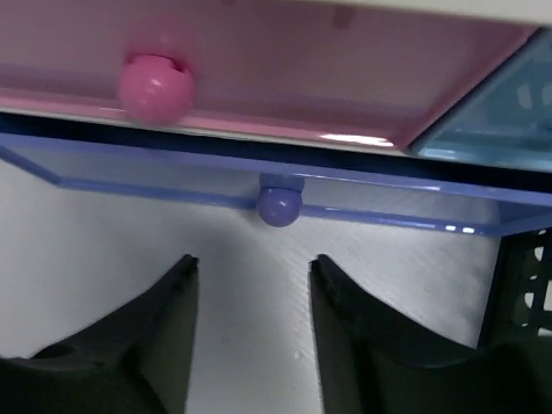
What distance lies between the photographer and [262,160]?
148 millimetres

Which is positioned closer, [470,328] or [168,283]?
[168,283]

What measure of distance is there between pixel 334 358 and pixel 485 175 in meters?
0.092

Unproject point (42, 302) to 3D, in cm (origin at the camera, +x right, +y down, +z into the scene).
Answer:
(-11.3, 4.6, 21.6)

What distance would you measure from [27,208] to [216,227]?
0.314 ft

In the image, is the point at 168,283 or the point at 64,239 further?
the point at 64,239

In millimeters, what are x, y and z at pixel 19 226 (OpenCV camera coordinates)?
(-128, 10, 221)

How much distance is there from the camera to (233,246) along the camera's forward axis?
0.225 m

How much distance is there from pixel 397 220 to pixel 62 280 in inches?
6.50

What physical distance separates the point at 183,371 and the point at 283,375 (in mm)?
115

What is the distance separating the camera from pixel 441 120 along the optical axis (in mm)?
117

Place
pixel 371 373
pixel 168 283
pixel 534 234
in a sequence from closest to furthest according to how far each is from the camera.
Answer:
pixel 371 373 → pixel 168 283 → pixel 534 234

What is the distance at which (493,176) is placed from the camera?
0.154m

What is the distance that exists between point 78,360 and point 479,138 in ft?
0.360

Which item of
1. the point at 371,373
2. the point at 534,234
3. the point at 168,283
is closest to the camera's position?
the point at 371,373

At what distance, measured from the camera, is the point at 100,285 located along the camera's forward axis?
21.8 cm

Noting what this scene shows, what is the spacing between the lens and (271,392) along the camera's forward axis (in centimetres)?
21.3

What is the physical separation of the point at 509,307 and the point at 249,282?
0.389 feet

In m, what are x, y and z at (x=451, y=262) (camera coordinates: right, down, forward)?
(0.086, 0.027, 0.228)

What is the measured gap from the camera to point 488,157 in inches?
5.18

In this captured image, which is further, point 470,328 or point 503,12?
point 470,328

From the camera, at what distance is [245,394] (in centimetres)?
21.3

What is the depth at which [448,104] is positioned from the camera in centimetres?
10.9
